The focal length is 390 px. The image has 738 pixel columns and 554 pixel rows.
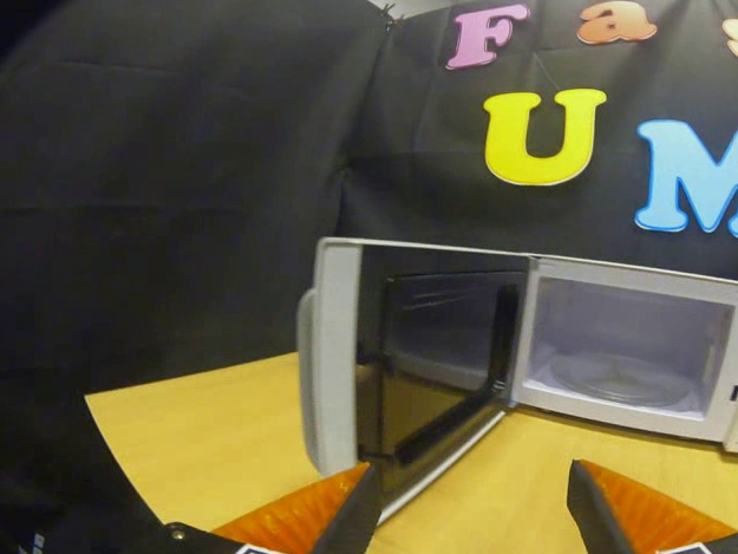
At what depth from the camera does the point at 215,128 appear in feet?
2.822

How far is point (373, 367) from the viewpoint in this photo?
222 millimetres

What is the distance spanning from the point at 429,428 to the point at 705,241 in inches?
26.70

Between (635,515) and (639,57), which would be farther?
(639,57)

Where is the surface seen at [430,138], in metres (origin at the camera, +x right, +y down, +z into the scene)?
(0.144, -0.436, 0.993)

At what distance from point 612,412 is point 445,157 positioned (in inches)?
31.76

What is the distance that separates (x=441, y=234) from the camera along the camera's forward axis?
3.114 feet

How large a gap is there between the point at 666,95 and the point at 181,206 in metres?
1.149

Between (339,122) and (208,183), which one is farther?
(339,122)

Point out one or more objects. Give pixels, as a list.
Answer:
- glass turntable (616, 375)

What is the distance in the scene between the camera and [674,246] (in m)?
0.582

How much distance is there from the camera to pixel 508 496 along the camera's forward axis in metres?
0.283

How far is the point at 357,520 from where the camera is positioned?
105mm

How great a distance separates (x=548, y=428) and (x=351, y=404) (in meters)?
0.342

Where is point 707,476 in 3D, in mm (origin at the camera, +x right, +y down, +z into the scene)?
(354, 250, 243)

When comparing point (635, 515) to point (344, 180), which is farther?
point (344, 180)

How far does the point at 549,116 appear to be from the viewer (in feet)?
2.591

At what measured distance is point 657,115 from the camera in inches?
23.99
